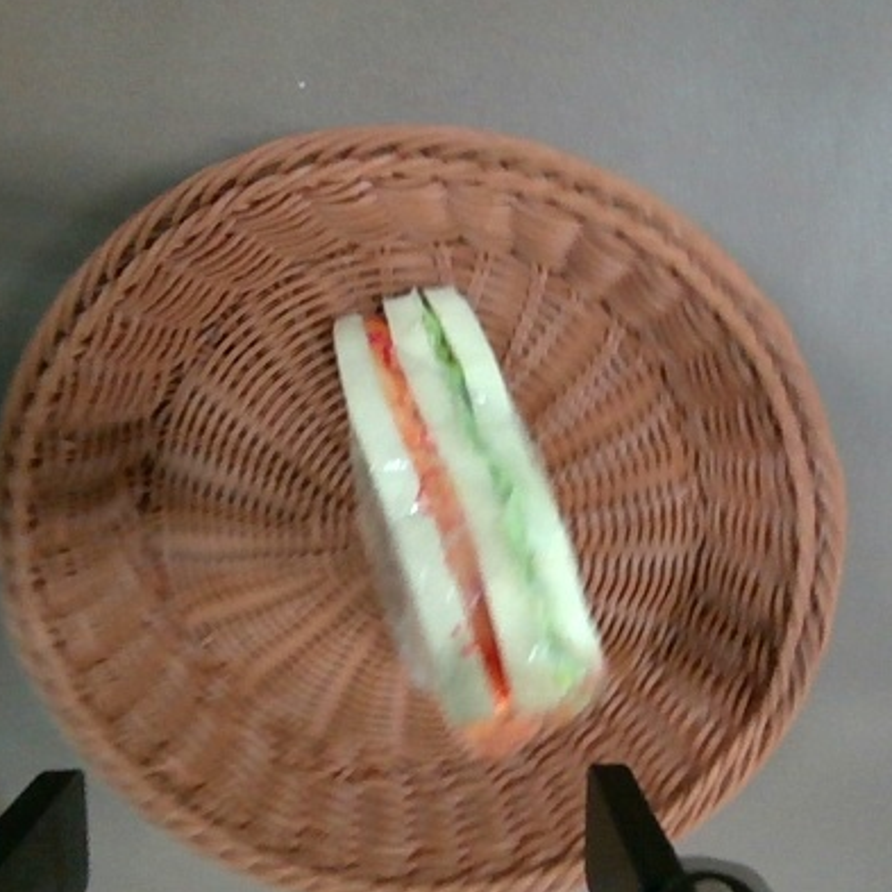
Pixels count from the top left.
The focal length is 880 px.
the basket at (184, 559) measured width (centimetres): 28.6
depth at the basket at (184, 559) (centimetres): 33.0
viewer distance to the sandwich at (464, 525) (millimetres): 253
